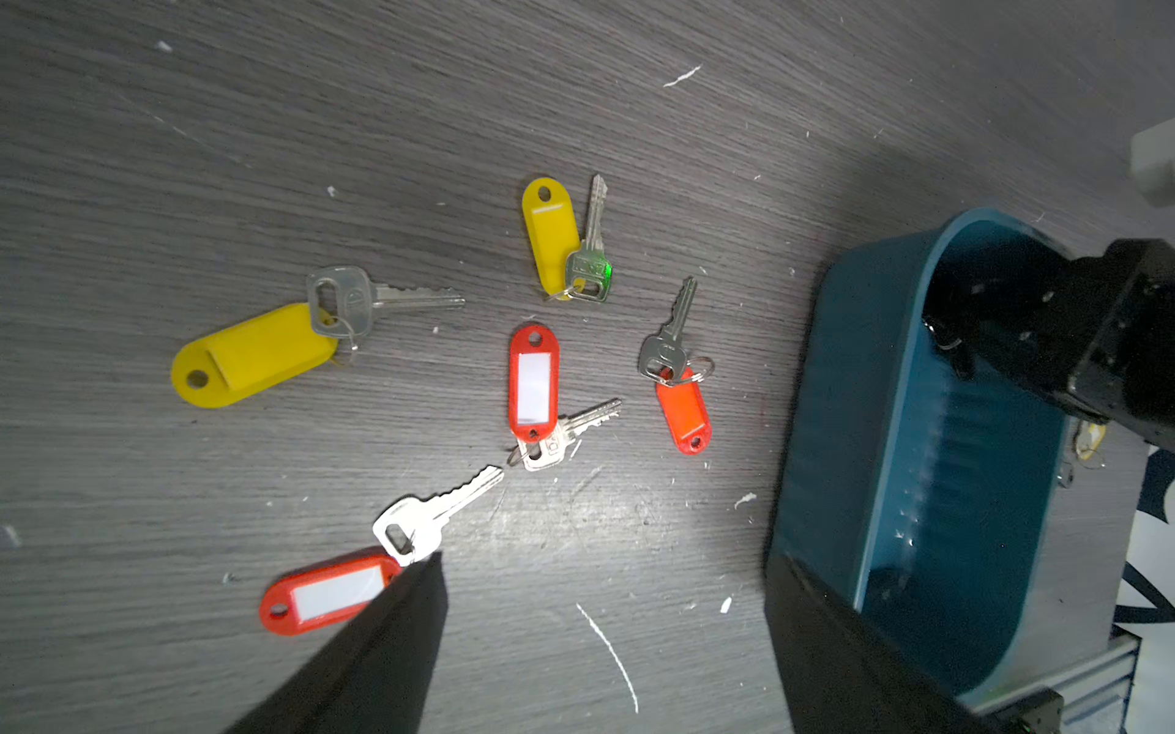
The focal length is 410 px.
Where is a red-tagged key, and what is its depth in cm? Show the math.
Pixel: (532, 345)
Endpoints: (531, 443), (535, 325)
Apparent size = sqrt((535 - 531)^2 + (443 - 325)^2) = 118 px
Physical size: about 5.0 cm
Distance from the camera = focal length * physical size / apparent size = 410 * 5.0 / 118 = 17.4 cm
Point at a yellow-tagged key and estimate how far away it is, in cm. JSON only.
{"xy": [234, 363], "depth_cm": 14.0}
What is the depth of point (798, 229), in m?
0.235
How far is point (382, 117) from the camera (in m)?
0.153
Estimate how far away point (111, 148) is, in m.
0.127
